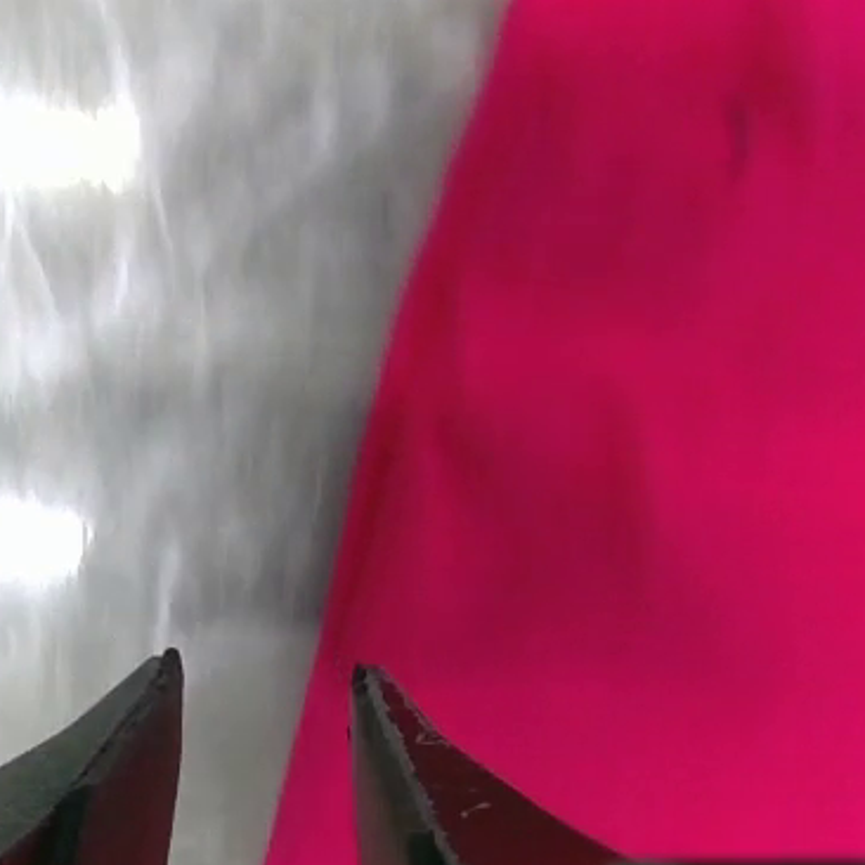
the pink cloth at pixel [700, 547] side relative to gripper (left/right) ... right
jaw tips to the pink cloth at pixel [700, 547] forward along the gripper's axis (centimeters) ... 4.0
